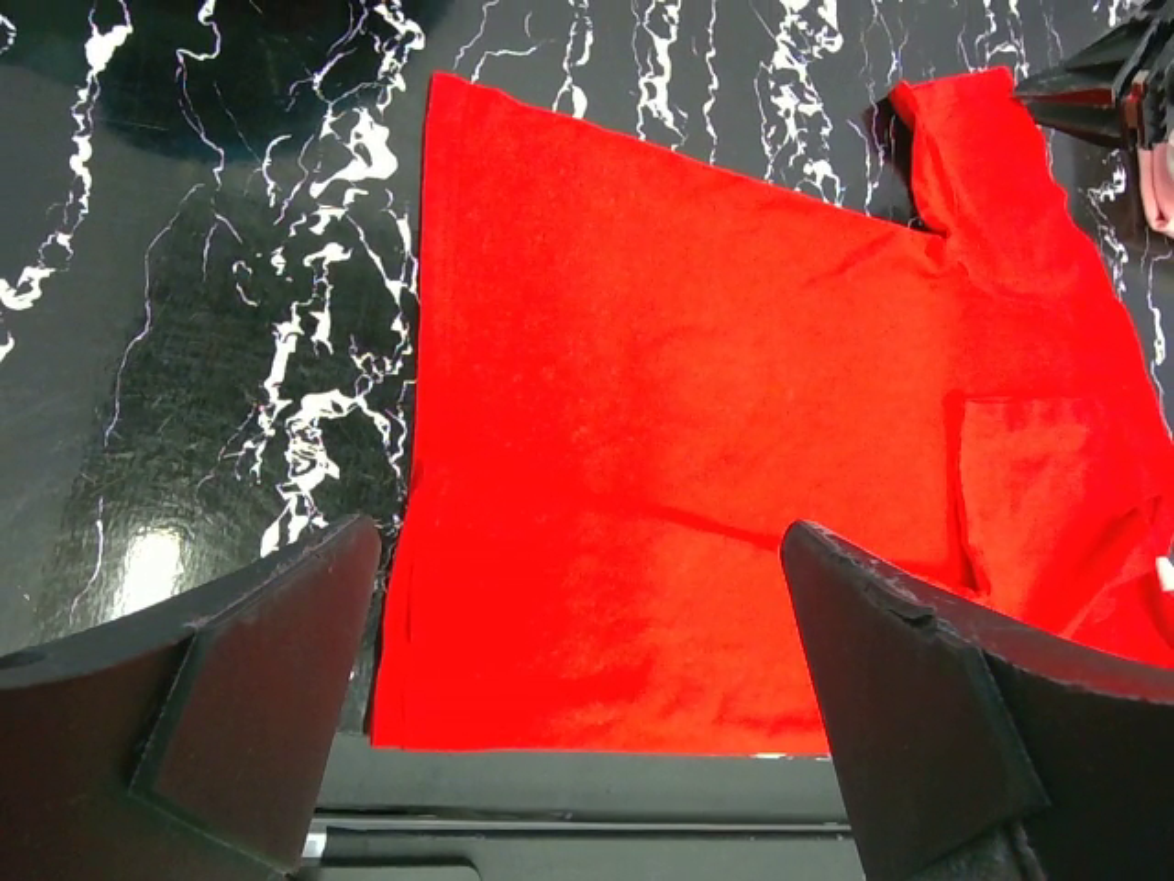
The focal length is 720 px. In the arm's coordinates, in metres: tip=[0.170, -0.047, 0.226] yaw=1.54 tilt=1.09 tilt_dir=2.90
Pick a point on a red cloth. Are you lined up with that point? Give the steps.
Red cloth: at (683, 358)
Going straight down, the gripper lands at: (417, 561)
Error right in the picture ≈ 0.148 m
Error up in the picture ≈ 0.122 m
Picture right, in the arm's axes = (cos(yaw), sin(yaw)) = (cos(1.54), sin(1.54)) = (0.031, 1.000)
Picture up, in the arm's axes = (-sin(yaw), cos(yaw)) = (-1.000, 0.031)
Move = error right × picture right + error up × picture up = 0.148 × (0.031, 1.000) + 0.122 × (-1.000, 0.031) = (-0.117, 0.152) m
Target = tip + move = (0.170, -0.047) + (-0.117, 0.152) = (0.053, 0.105) m
Distance to move = √((-0.117)² + 0.152²) = 0.192 m
Lined up (within 0.02 m)? 0.192 ≥ 0.02, so no
